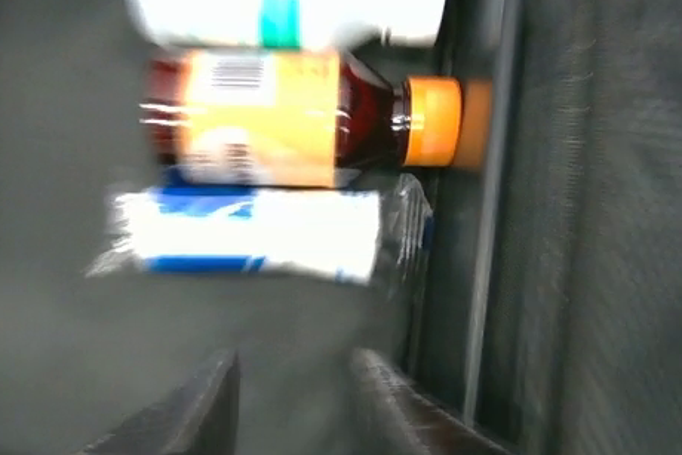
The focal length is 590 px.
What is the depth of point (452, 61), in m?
0.210
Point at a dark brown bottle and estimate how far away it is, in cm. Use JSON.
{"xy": [273, 119], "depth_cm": 18.5}
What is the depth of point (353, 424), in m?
0.231
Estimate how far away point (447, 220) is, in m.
0.195
